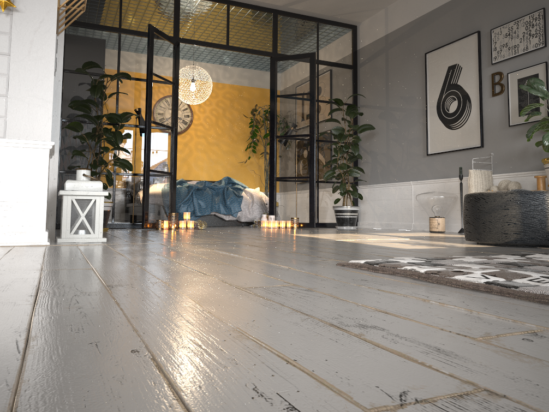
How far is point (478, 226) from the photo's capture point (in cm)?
308

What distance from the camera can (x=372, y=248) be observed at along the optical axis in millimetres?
2734

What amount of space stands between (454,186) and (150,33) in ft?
12.5

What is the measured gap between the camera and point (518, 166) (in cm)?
458

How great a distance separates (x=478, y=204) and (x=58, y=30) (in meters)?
2.99

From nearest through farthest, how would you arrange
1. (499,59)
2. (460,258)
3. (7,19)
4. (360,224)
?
(460,258)
(7,19)
(499,59)
(360,224)

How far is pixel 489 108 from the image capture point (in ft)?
16.0

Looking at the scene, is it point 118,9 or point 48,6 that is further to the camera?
point 118,9

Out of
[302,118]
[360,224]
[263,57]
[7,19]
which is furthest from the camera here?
[263,57]

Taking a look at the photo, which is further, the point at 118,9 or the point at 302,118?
the point at 302,118

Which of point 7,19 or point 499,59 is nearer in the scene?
point 7,19

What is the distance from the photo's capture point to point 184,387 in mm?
553

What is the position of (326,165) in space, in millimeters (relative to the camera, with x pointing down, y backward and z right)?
(-540, -6418, 688)

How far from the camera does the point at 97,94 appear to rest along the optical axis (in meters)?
5.01

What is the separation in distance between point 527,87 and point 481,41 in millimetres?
1234

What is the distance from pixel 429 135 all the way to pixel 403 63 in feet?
3.66

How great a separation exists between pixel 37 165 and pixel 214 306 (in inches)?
86.2

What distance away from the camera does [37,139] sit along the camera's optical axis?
2755mm

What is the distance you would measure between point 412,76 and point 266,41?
1998 mm

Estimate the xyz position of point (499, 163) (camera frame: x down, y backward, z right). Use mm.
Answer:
(-418, -4767, 2234)

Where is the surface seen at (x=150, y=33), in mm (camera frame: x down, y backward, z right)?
(-1955, -5343, -1398)

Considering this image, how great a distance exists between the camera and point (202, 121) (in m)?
8.79

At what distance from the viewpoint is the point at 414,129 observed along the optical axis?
5.90 metres
